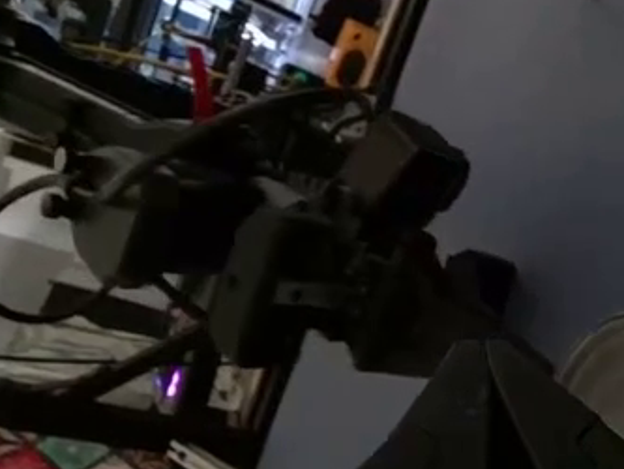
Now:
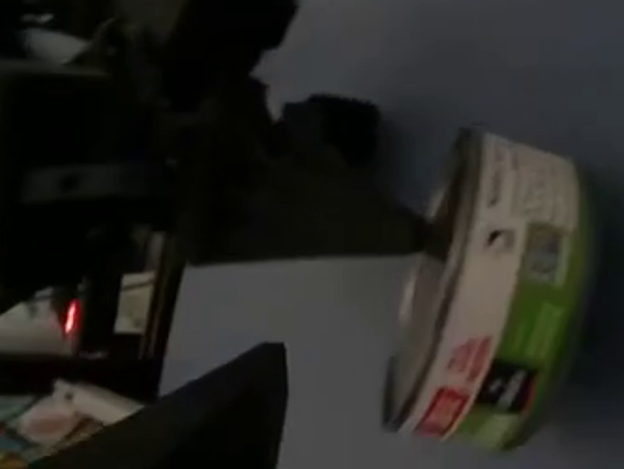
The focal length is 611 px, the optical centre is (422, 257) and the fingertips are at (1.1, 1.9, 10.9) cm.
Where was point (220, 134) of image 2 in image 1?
[400, 273]
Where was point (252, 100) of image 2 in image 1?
[426, 250]
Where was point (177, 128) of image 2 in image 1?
[365, 263]
